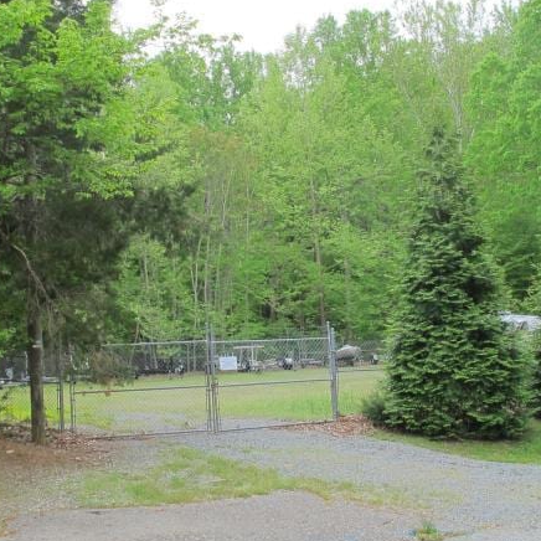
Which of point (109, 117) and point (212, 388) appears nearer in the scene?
point (109, 117)

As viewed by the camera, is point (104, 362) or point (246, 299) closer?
point (104, 362)

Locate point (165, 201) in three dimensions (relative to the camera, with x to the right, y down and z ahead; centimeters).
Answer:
(-170, -112, 1185)

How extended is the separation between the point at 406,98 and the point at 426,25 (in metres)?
4.14

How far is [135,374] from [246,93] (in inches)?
1542

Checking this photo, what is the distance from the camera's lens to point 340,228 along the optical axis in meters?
38.6

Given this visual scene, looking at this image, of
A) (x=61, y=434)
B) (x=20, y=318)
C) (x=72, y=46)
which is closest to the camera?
(x=72, y=46)

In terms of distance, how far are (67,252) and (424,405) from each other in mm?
7030

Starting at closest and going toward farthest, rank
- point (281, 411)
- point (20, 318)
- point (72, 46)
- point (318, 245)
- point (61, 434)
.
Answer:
1. point (72, 46)
2. point (20, 318)
3. point (61, 434)
4. point (281, 411)
5. point (318, 245)

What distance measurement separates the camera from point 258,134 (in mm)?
40132

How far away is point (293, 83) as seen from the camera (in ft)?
133

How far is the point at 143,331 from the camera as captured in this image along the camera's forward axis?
3306 cm

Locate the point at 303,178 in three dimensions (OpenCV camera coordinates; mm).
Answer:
(1735, -4887, 38717)

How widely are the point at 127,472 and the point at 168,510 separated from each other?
7.42ft

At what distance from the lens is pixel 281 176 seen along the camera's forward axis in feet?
129

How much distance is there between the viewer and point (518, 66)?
28.3 meters

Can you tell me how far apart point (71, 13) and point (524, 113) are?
19318 mm

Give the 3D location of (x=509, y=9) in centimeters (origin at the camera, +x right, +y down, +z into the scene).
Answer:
(1269, -1388, 3904)

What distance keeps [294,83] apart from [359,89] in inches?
220

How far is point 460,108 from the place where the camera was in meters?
36.5

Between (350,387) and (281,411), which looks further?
(350,387)

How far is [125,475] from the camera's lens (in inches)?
378

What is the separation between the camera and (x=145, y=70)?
10.4 meters
